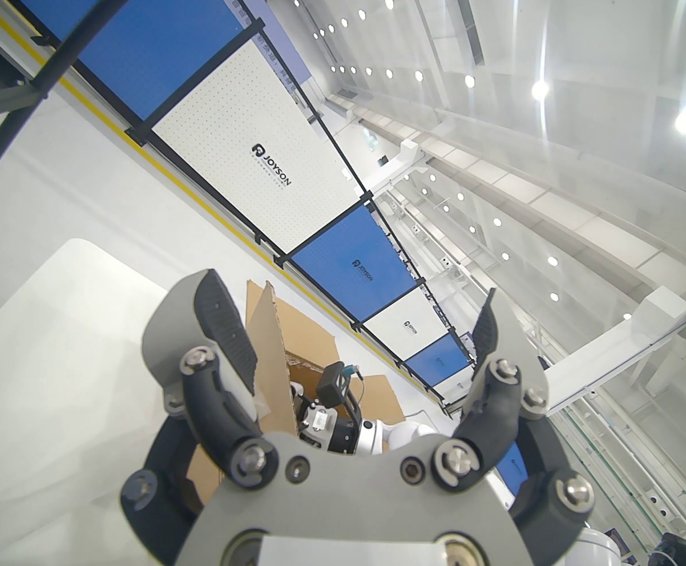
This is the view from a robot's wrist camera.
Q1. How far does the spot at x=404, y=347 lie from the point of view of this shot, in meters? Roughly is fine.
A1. 4.40 meters

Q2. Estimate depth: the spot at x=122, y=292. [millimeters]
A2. 483 millimeters

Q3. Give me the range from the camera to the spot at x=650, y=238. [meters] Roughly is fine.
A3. 5.74 meters

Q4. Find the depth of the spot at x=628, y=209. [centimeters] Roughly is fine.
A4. 599 centimeters

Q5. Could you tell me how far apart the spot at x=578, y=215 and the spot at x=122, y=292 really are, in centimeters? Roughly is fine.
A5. 949 centimeters

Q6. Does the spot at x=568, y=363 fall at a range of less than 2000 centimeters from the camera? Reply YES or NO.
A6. YES

